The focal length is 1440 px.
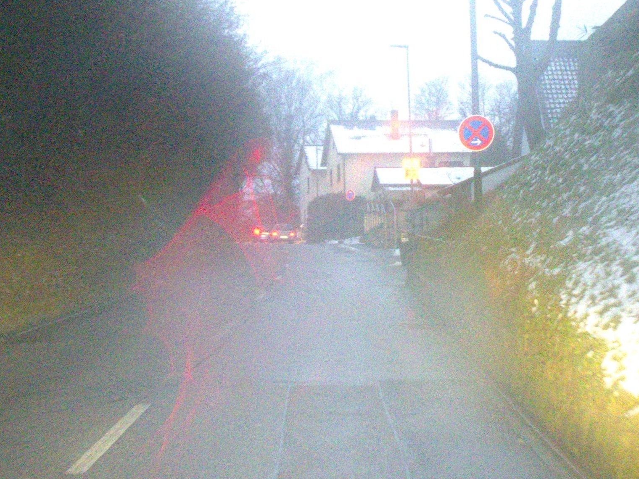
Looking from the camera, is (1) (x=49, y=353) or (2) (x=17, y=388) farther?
(1) (x=49, y=353)

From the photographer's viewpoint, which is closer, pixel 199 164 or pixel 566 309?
pixel 566 309

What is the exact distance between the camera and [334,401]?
12.3 metres

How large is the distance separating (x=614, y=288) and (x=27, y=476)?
4.17 meters

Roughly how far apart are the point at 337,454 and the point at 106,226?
24.3 meters

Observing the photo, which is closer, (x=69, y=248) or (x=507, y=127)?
(x=507, y=127)

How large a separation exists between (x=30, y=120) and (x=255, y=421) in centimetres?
1852

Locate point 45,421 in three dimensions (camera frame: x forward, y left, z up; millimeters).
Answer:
(11142, 2122, -1399)

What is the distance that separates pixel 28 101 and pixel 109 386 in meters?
15.3

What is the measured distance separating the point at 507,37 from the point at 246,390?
12.3m

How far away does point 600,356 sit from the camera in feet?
29.8

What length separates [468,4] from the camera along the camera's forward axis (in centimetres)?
2341

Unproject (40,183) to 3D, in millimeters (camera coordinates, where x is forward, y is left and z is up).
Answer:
(29524, 5728, 1147)

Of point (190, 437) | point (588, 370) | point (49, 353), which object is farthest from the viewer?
point (49, 353)

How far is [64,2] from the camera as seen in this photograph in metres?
20.7

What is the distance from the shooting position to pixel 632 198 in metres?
11.7

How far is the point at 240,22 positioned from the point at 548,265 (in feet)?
56.3

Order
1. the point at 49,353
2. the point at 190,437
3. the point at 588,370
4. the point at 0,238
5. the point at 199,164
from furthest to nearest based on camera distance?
the point at 199,164, the point at 0,238, the point at 49,353, the point at 190,437, the point at 588,370

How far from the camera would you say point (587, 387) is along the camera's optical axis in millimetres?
8976

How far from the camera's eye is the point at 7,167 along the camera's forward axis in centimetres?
2596

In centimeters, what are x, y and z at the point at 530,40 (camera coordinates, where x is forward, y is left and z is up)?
(2751, -403, 378)

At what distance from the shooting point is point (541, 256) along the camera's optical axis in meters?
14.3

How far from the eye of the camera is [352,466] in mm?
8743
